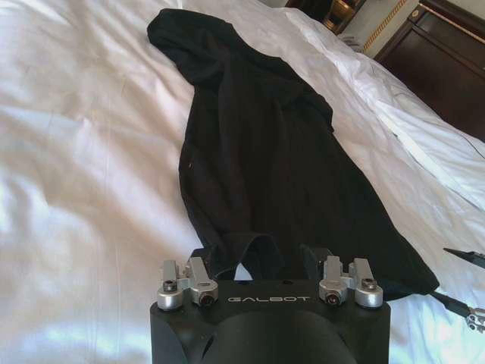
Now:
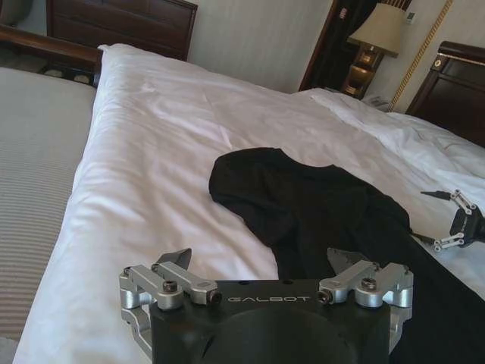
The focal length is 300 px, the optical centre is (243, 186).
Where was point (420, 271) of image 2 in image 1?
[324, 147]
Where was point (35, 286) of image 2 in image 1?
out of view
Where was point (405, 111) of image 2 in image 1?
[373, 57]
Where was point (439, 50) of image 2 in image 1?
[420, 1]
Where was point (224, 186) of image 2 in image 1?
[164, 32]
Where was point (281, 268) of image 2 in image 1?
[198, 100]
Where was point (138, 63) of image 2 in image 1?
out of view
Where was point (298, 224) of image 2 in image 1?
[224, 73]
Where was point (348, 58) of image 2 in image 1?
out of view
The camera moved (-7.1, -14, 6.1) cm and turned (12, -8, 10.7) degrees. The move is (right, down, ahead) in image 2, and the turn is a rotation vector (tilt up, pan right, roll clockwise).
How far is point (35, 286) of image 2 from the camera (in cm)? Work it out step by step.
In image 1: out of view, so can't triangulate
Depth ≈ 47.6 cm
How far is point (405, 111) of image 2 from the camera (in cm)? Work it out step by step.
In image 1: (373, 57)
Lens distortion: small
With the camera's turn undone = (373, 57) rotated by (-12, 8, -10.7) degrees = (393, 95)
Parallax in y = 95 − 111 = -16 px
Pixels from centre = 95 − 186 = -91 px
Depth = (focal length × move down − pixels from centre × move ahead) ÷ parallax = (300 × (-14) − (-91) × 6.1) ÷ (-16) = (-4200 − (-555.1)) ÷ (-16) = -3644.9 ÷ (-16) = 227.8 cm
